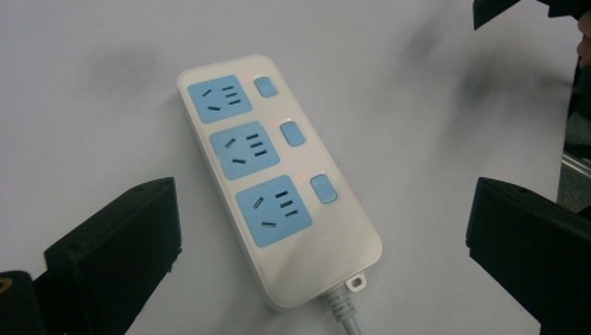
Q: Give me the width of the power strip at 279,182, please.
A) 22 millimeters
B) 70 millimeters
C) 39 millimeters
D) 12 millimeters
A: B
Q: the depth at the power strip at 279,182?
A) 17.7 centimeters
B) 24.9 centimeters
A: A
